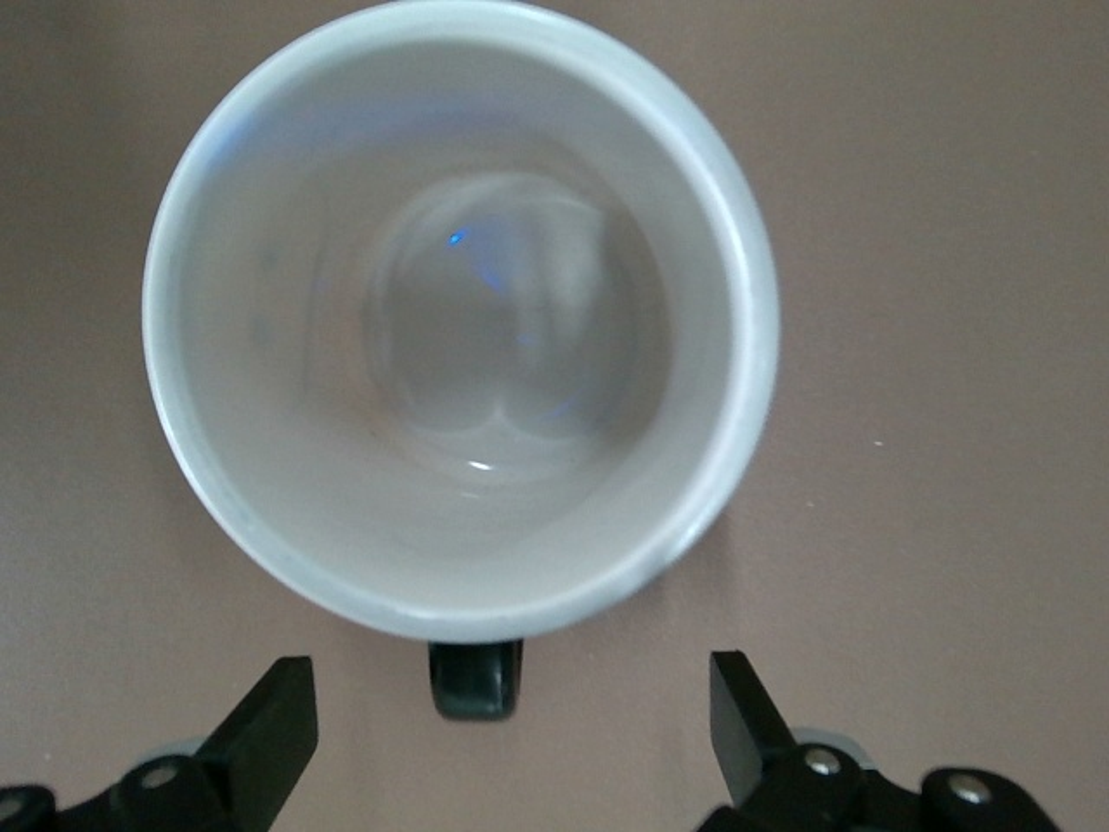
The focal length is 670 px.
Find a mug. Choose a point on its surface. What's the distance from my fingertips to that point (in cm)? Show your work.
Where the fingertips would meet: pixel (514, 663), depth: about 16.4 cm
Mug: pixel (460, 299), depth: about 18.3 cm
Ahead = object depth - fingertip depth = 18.3 - 16.4 = 1.9 cm
Right of the fingertips: about -1.6 cm
Down from the fingertips: about -9.2 cm
Distance = sqrt(ahead^2 + right^2 + down^2) = sqrt(1.9^2 + (-1.6)^2 + (-9.2)^2) = 9.5 cm
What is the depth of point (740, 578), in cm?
19.5
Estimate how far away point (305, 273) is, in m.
0.149
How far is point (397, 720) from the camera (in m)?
0.200
